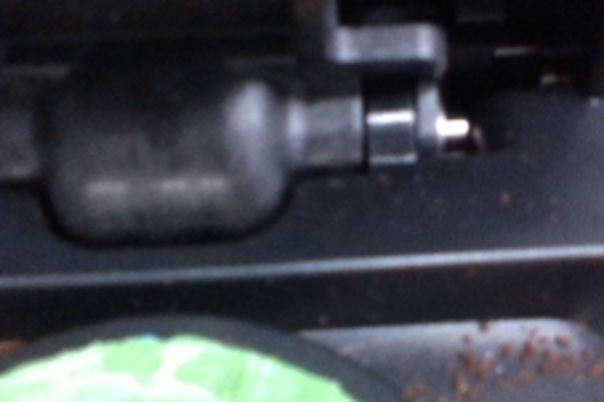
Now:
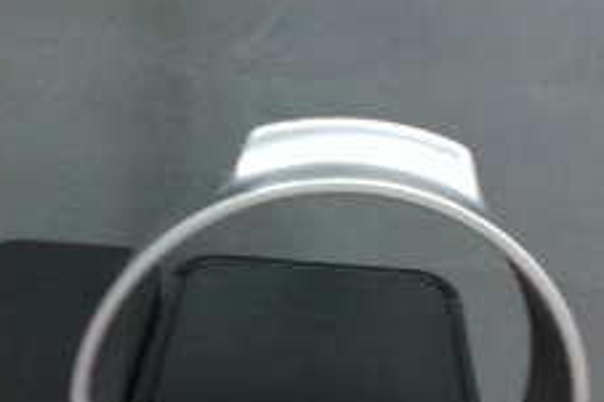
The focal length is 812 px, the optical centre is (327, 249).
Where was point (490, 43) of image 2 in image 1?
out of view
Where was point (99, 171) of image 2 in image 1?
out of view
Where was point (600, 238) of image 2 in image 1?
out of view
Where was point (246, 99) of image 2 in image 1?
out of view
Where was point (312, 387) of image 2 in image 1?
out of view
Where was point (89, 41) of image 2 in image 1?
out of view
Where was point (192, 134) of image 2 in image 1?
out of view
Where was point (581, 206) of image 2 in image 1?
out of view
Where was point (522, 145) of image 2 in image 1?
out of view
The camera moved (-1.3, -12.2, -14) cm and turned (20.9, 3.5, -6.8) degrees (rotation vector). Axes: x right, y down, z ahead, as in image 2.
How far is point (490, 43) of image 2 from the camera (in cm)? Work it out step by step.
Match in image 1: out of view, so can't triangulate
Depth by eye ≈ 45.8 cm
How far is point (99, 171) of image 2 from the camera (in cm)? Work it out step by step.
Match in image 1: out of view, so can't triangulate
Depth by eye ≈ 48.3 cm
